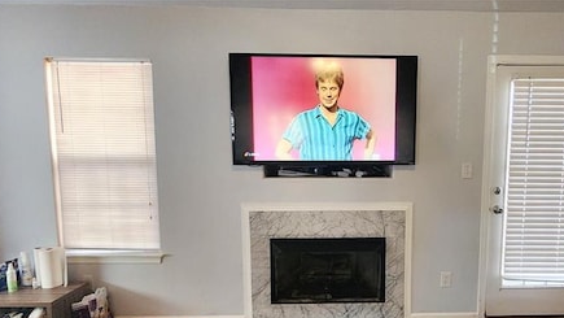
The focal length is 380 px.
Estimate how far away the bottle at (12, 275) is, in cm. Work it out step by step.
Edge pixels: (10, 262), (13, 292)
Real span ~ 20.7 cm
Span in pixels = sqrt((13 - 10)**2 + (292 - 262)**2) = 30 px
Distance from the camera = focal length * real span / span in pixels = 380 * 20.7 / 30 = 262.2 cm
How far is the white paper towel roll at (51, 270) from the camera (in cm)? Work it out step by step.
Edge pixels: (49, 247), (49, 288)
Real span ~ 29.4 cm
Span in pixels = 288 - 247 = 41 px
Distance from the camera = focal length * real span / span in pixels = 380 * 29.4 / 41 = 272.5 cm
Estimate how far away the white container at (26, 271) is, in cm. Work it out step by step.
Edge pixels: (24, 251), (28, 286)
Real span ~ 25.4 cm
Span in pixels = sqrt((28 - 24)**2 + (286 - 251)**2) = 35 px
Distance from the camera = focal length * real span / span in pixels = 380 * 25.4 / 35 = 275.8 cm
